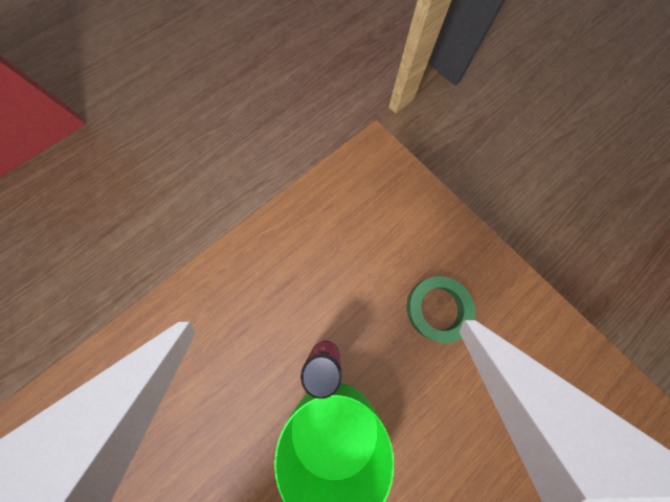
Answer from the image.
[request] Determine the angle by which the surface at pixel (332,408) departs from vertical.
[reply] roughly 90 deg
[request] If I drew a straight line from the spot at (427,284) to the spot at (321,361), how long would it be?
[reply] roughly 23.9 cm
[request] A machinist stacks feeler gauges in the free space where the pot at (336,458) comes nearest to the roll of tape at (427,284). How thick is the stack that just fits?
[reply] roughly 14.2 cm
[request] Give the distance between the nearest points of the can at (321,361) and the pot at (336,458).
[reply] roughly 1.1 cm
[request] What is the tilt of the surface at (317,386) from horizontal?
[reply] roughly 0 deg
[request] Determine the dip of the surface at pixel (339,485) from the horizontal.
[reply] roughly 83 deg
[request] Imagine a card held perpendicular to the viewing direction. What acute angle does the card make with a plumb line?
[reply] roughly 77 deg
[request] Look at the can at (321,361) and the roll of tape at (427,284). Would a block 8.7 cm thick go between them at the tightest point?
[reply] yep
